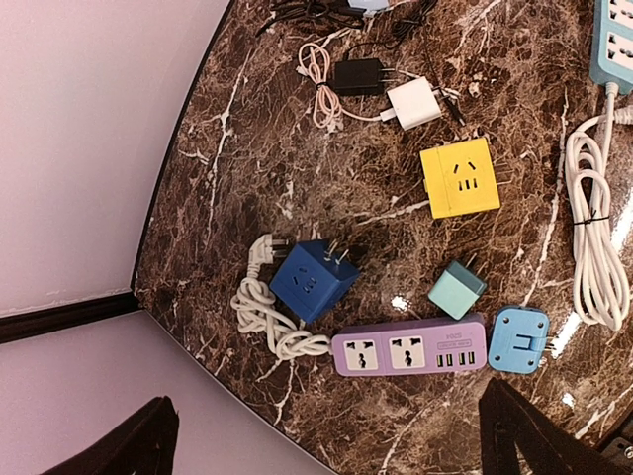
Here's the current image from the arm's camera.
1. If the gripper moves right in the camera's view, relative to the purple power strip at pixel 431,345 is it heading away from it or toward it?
Toward it.
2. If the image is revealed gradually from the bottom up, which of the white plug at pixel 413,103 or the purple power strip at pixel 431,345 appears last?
The white plug.
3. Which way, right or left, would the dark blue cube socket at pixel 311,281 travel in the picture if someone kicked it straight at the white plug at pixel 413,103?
Right.
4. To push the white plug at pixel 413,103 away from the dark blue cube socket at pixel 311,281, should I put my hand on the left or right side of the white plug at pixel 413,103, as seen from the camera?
Left.
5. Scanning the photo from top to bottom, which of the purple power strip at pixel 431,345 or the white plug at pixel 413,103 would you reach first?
The white plug.
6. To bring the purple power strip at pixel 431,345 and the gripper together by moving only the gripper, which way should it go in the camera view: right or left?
Right.
